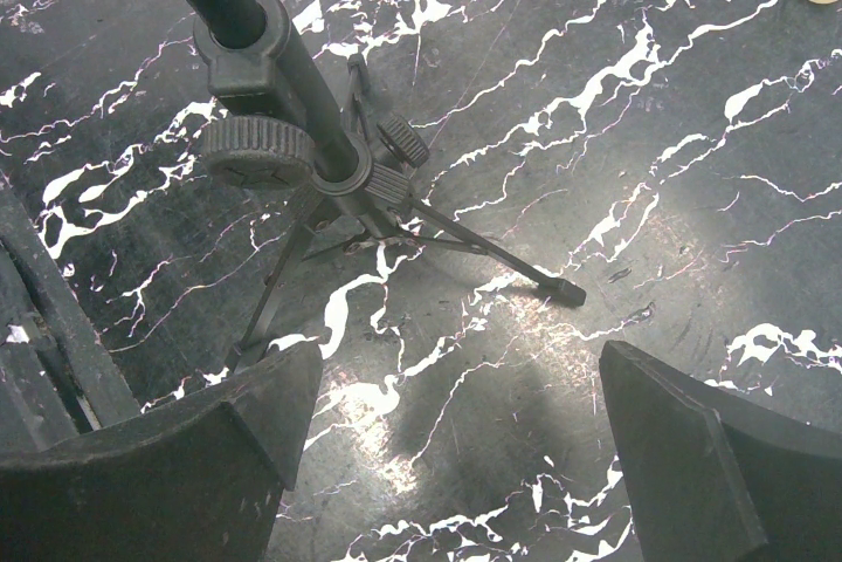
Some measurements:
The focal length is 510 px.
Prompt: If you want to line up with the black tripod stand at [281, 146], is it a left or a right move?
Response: left

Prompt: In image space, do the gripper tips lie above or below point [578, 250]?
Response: below

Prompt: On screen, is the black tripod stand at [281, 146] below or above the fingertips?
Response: above

